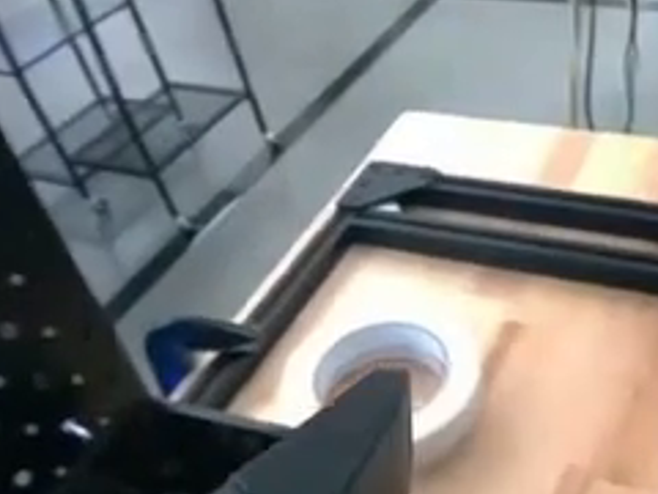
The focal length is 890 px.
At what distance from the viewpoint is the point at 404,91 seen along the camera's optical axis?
262.3cm

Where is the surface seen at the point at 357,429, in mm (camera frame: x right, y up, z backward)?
(3, -18, -86)

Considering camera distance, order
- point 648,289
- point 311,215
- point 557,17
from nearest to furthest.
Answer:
point 648,289 < point 311,215 < point 557,17

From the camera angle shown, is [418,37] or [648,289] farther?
[418,37]

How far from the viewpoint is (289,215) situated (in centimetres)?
225.9

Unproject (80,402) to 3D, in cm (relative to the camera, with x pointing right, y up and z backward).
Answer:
(-9.4, -6.0, -36.4)

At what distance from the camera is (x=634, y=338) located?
1.764 feet

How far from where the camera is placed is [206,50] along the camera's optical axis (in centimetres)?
304.2

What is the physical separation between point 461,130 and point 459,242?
16.1 cm

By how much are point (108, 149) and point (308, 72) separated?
65.9 centimetres

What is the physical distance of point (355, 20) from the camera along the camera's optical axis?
3066 mm

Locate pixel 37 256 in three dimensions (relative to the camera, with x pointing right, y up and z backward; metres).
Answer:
(-0.102, -0.003, -0.339)

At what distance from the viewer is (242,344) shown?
0.58 m

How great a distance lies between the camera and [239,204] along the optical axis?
2353mm

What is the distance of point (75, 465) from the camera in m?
0.36

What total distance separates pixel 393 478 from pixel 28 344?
0.28 metres

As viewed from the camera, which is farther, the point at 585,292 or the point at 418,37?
the point at 418,37

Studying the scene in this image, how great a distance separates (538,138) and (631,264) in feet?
0.61

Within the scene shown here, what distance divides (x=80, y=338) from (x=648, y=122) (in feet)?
6.82

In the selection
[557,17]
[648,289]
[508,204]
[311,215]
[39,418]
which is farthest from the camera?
[557,17]

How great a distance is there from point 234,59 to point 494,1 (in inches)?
34.89

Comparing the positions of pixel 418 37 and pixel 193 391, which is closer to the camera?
pixel 193 391

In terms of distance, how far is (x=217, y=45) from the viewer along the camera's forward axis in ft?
10.06
